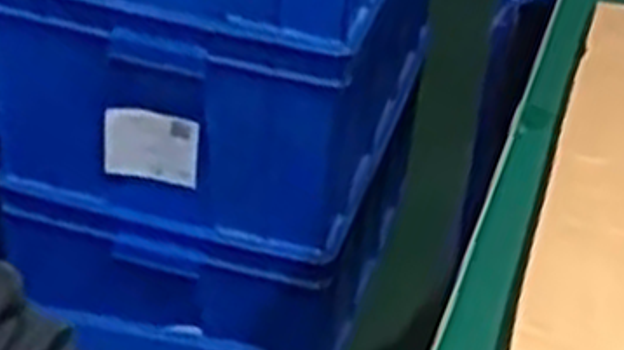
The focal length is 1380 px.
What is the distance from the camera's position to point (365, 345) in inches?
79.79

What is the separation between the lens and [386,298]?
81.01 inches

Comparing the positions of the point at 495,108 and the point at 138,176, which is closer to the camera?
the point at 495,108

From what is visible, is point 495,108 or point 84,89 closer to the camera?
point 495,108

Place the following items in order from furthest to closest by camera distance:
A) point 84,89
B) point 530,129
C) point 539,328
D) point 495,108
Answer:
point 84,89
point 495,108
point 530,129
point 539,328

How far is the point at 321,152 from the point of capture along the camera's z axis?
1489 mm

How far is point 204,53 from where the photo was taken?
142.7 centimetres

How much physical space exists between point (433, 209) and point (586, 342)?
1387 mm

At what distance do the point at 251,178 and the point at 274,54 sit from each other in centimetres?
17.7

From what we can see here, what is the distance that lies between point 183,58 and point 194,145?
112mm

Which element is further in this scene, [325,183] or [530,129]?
[325,183]

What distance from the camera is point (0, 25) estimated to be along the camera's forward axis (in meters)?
1.499

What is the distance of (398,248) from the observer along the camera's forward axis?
206.6cm

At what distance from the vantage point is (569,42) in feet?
2.998

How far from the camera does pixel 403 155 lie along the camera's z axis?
6.912 ft

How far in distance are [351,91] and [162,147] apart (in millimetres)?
229

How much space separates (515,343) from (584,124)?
192 mm

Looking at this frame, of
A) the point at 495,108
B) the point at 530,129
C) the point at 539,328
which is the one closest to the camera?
the point at 539,328

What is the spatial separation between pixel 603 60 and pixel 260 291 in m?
0.829

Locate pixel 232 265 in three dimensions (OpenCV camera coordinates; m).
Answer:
(-0.092, 0.105, 1.624)

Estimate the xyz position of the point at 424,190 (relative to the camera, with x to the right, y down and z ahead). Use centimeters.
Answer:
(17.1, 2.4, 209.3)

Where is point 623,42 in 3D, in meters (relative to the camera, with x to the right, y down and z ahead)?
(0.206, -0.088, 0.901)

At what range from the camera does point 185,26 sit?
142.0 centimetres
